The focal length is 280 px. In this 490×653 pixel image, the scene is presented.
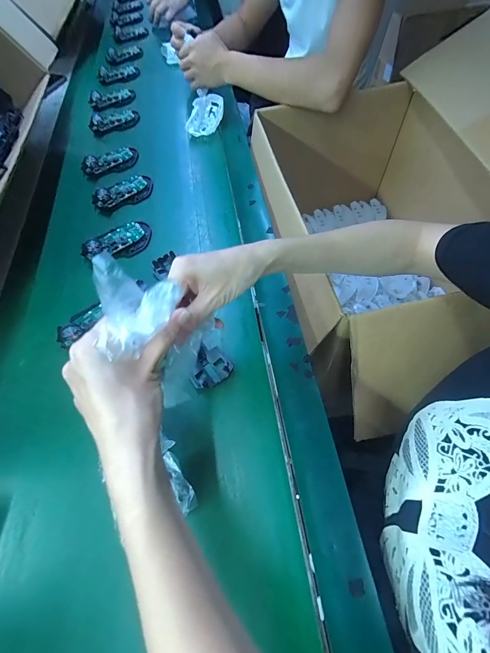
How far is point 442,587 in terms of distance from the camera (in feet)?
0.550

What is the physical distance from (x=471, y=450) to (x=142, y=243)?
49.5 cm

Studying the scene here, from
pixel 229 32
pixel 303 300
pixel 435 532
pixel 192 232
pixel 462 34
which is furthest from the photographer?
pixel 229 32

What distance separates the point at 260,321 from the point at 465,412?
0.819ft

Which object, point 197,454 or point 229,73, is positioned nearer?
point 197,454

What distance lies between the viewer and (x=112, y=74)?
769mm

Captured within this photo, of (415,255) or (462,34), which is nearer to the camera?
(415,255)

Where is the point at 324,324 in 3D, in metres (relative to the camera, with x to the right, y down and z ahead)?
(0.104, -0.003, 0.376)

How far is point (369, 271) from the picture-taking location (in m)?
0.347

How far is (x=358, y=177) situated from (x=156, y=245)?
59.0cm

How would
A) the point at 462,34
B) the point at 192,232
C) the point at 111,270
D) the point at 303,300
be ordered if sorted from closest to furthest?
1. the point at 111,270
2. the point at 303,300
3. the point at 192,232
4. the point at 462,34

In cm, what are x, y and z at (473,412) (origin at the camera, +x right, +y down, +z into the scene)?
(16.3, 6.2, 20.3)

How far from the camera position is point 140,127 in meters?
0.651

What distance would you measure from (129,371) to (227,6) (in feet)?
3.704

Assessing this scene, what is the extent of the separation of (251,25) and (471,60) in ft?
1.855

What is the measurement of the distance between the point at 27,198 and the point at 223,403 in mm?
593

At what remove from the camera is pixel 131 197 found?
1.758 feet

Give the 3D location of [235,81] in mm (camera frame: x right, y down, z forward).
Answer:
(-21, -525, 610)

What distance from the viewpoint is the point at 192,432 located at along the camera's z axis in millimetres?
334

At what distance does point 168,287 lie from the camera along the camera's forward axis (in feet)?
0.630

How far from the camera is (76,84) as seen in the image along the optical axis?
0.704 meters

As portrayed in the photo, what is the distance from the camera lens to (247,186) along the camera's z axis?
1.757 ft

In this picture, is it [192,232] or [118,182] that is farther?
[118,182]
